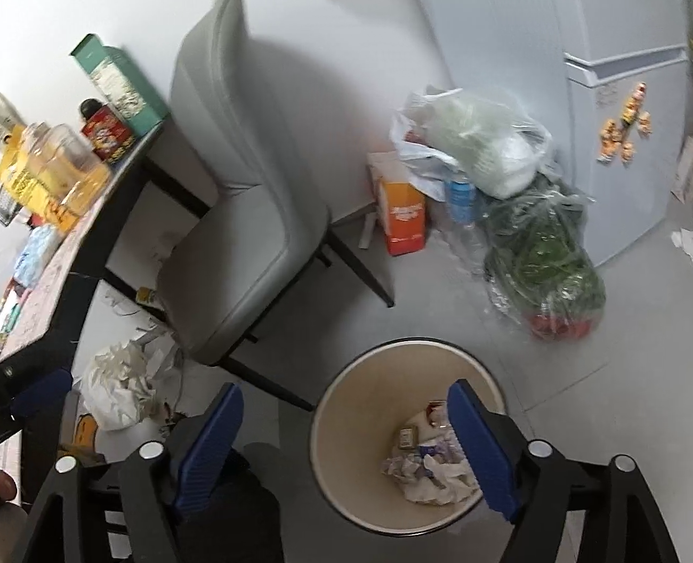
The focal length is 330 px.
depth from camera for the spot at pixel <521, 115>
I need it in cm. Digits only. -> 52
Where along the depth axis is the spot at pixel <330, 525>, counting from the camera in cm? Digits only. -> 66
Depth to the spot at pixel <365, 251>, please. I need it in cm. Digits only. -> 111
